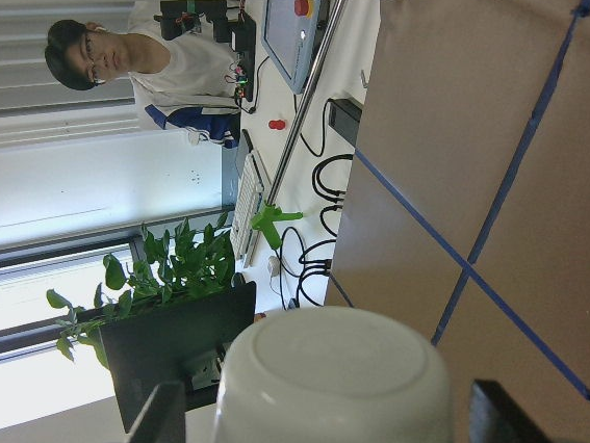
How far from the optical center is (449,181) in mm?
504

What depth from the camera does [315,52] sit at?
0.83 m

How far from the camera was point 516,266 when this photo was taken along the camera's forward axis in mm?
442

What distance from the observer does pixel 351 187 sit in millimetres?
692

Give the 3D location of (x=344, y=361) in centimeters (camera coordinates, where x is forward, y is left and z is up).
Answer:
(11.4, -1.2, -3.3)

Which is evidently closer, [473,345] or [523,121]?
[523,121]

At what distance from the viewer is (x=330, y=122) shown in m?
0.81

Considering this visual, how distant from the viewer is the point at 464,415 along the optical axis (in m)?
0.56

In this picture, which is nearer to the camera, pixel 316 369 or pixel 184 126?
pixel 316 369

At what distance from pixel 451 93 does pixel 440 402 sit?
41.4cm

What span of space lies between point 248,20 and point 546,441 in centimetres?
115.3

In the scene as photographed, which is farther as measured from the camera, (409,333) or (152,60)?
(152,60)

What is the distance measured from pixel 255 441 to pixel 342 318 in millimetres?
40

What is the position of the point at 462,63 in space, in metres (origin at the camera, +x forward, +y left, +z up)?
(0.454, -0.157, 0.148)

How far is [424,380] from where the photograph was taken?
4.51 inches

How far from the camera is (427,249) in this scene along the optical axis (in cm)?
55.9

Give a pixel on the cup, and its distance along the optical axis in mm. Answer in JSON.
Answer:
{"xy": [327, 396], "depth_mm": 103}

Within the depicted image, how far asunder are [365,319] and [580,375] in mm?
360
